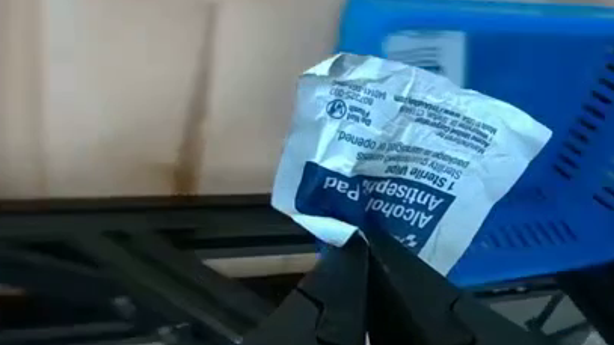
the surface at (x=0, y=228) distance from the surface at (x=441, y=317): 0.178 m
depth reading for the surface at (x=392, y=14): 0.140 m
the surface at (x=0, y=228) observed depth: 0.185 m
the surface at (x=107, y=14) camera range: 0.164 m
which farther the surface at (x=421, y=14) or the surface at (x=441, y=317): the surface at (x=421, y=14)
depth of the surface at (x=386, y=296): 0.079 m
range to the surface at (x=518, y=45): 0.211 m
